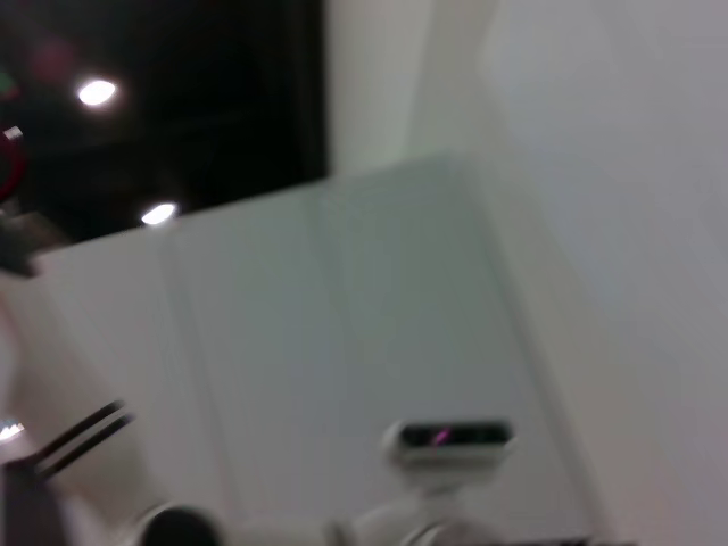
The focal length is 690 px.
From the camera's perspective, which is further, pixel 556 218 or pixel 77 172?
pixel 77 172

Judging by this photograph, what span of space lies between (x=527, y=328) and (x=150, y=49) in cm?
327.7

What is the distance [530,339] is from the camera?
119.2cm

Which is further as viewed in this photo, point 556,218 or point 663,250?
point 556,218

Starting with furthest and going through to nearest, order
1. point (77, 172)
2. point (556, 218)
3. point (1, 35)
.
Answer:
point (77, 172)
point (1, 35)
point (556, 218)

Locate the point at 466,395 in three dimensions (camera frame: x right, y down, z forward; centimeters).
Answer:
(16.1, 20.2, 116.1)

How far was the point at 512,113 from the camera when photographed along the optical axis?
112.9cm

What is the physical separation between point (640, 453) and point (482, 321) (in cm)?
35.1

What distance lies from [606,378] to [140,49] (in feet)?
11.422

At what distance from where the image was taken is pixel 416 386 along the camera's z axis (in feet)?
3.815

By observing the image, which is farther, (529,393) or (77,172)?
(77,172)

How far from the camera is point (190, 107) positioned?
4.256m

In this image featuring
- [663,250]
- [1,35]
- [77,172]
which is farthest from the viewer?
[77,172]

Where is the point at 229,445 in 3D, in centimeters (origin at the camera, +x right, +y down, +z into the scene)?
(-22.6, 27.0, 109.8)

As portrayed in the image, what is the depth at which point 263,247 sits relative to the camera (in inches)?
49.69

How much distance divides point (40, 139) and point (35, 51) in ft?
2.185

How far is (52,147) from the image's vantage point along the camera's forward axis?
4.168 metres

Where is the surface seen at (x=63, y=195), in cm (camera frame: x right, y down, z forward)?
(-200.0, -52.2, 451.0)

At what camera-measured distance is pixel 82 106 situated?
3.984m

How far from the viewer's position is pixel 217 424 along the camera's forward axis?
1112 mm

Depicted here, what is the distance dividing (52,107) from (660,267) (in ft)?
12.686

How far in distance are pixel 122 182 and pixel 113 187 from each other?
2.76 inches

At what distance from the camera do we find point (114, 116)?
412.6cm
